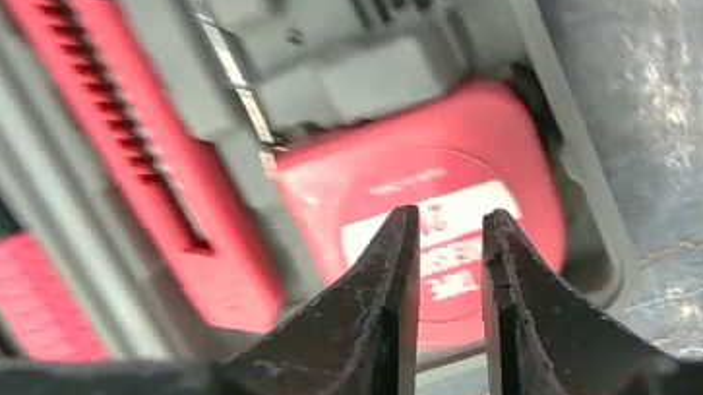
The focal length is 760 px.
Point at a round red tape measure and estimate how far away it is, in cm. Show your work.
Position in the image: (357, 179)
Edge pixels: (394, 116), (472, 343)
Span in the image = √((472 − 394)² + (343 − 116)²) = 240 px
Actual span ≈ 5.6 cm
Depth = focal length × actual span / span in the image = 760 × 5.6 / 240 = 17.7 cm
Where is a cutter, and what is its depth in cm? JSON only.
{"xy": [95, 59], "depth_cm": 17.8}
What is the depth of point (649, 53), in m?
0.181
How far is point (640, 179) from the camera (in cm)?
19.1
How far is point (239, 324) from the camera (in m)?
0.196
